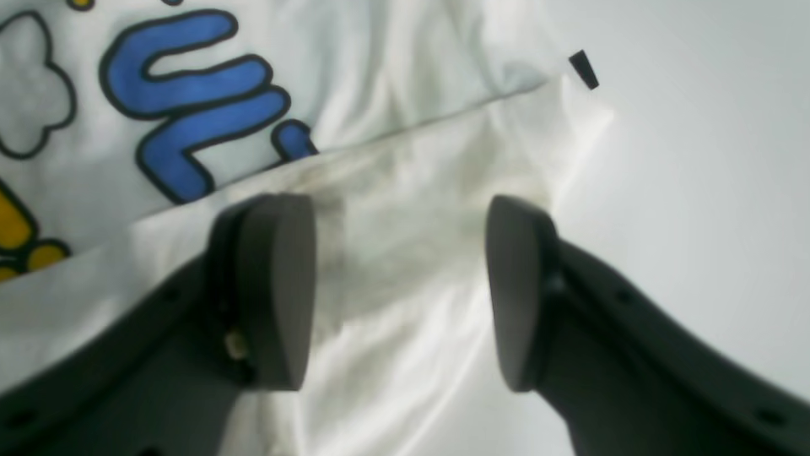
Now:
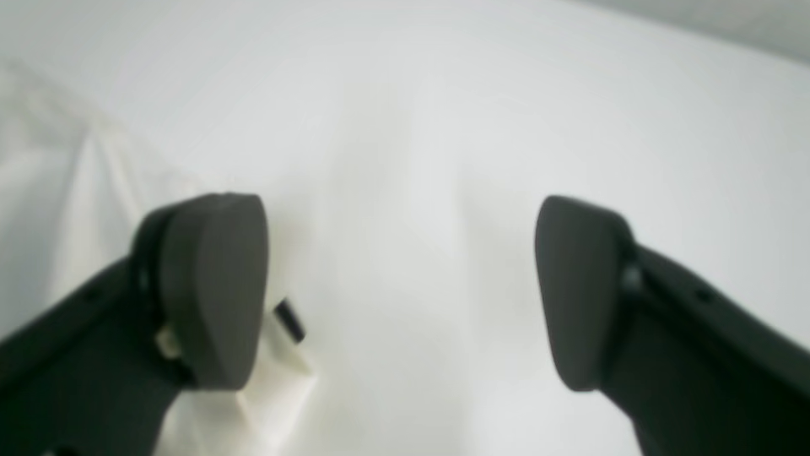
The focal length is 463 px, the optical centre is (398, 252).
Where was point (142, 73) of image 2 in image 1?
out of view
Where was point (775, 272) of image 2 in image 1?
out of view
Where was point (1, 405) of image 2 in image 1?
on the gripper
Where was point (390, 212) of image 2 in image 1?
out of view
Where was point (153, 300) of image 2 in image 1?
on the gripper
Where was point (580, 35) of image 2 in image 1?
out of view
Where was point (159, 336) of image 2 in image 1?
on the gripper
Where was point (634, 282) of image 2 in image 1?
on the gripper
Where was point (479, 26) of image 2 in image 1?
out of view
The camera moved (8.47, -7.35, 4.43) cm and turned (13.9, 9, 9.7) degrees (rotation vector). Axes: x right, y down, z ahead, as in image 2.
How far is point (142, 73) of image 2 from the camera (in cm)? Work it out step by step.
Same point in image 1: out of view, so can't triangulate
Depth by eye ≈ 26.9 cm
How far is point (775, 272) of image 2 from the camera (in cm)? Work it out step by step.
Same point in image 1: out of view, so can't triangulate
Depth by eye ≈ 26.9 cm
